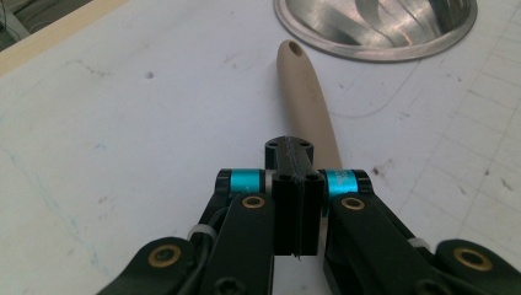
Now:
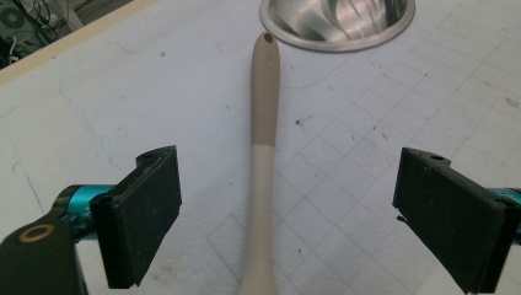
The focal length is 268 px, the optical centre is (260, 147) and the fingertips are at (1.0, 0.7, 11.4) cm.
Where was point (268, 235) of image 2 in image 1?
out of view
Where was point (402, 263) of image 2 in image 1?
out of view
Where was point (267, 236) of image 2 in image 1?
out of view
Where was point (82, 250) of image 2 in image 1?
out of view
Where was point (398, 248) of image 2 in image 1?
out of view
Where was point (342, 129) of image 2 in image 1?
[442, 178]
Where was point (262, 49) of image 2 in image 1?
[291, 64]
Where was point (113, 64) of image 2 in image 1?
[77, 94]
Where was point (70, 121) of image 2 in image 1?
[17, 192]
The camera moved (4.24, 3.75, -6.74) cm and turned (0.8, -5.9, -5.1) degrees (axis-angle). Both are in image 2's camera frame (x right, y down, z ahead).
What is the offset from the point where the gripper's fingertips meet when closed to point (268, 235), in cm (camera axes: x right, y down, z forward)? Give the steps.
In image 1: out of view, so can't triangulate
Estimated depth ≈ 15.2 cm
Right of the camera = (x - centre x) × depth / focal length = (268 - 260) × 15.2 / 268 = 0.5 cm
Down from the camera = (y - centre y) × depth / focal length = (235 - 147) × 15.2 / 268 = 5.0 cm
Offset = (right, down, depth) - fingertips = (0.5, 5.0, 15.2) - (1.0, 0.7, 11.4) = (-0.5, 4.3, 3.8) cm
If I closed now, would that point be between the fingertips? no
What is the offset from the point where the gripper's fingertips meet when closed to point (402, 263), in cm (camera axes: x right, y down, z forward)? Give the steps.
In image 1: out of view, so can't triangulate
Estimated depth ≈ 13.7 cm
Right of the camera = (x - centre x) × depth / focal length = (402 - 260) × 13.7 / 268 = 7.3 cm
Down from the camera = (y - centre y) × depth / focal length = (263 - 147) × 13.7 / 268 = 5.9 cm
Offset = (right, down, depth) - fingertips = (7.3, 5.9, 13.7) - (1.0, 0.7, 11.4) = (6.3, 5.2, 2.3) cm
If I closed now, would that point be between the fingertips? no
